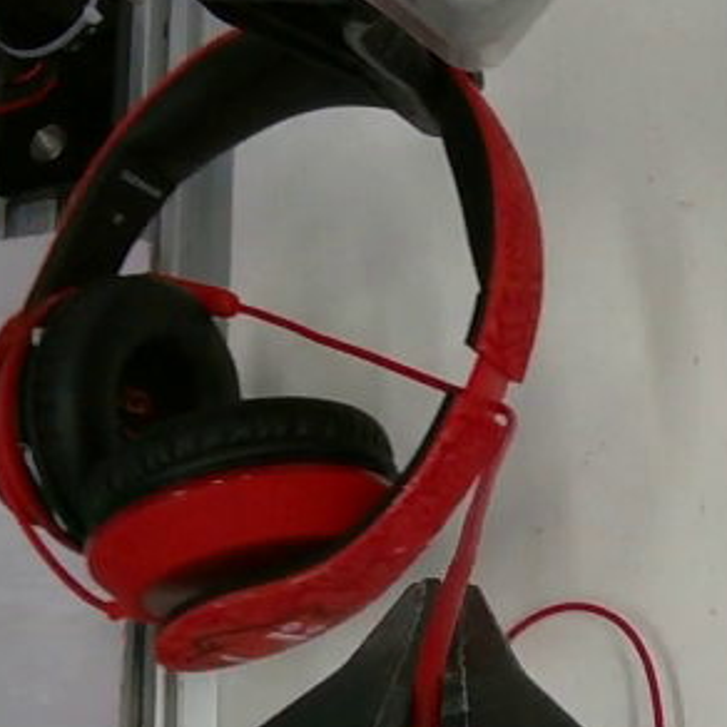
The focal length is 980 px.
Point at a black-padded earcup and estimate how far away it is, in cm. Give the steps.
Location: (128, 359)
Opposite edges: (34, 454), (199, 307)
Size in the image = sqrt((199 - 34)**2 + (454 - 307)**2) = 221 px
True size ~ 7.1 cm
Depth = focal length * true size / size in the image = 980 * 7.1 / 221 = 31.5 cm
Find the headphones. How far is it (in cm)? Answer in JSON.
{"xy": [232, 521], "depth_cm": 25.2}
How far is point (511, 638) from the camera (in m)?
0.370
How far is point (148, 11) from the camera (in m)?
0.502
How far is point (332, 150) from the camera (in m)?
0.445
